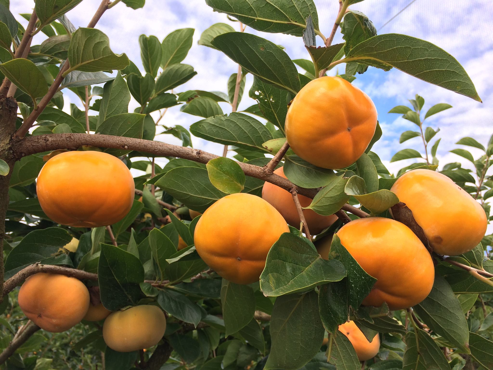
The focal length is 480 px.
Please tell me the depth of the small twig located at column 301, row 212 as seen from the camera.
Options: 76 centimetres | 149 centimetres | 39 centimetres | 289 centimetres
39 centimetres

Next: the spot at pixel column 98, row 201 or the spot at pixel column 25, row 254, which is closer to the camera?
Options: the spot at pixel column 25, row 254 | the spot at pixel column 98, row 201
the spot at pixel column 98, row 201

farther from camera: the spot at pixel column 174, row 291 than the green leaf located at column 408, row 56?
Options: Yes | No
Yes

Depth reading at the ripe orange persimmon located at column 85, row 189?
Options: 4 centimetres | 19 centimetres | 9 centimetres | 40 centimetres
40 centimetres

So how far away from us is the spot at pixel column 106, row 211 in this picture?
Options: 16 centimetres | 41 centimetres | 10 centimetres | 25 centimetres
41 centimetres

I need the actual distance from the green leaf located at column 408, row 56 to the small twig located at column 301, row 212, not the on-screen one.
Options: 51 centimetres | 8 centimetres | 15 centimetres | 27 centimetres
15 centimetres

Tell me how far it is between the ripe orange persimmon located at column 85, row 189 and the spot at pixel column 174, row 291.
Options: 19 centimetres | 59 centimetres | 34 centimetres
19 centimetres

